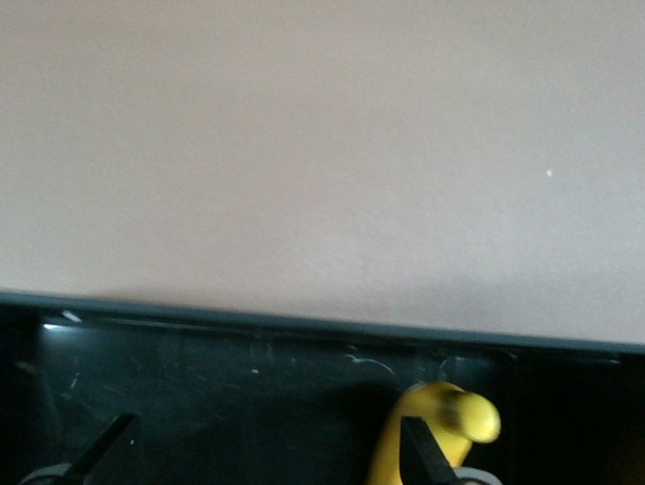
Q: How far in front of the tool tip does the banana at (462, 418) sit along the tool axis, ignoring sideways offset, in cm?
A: 0.7cm
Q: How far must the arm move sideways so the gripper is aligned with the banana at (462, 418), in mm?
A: 74mm right
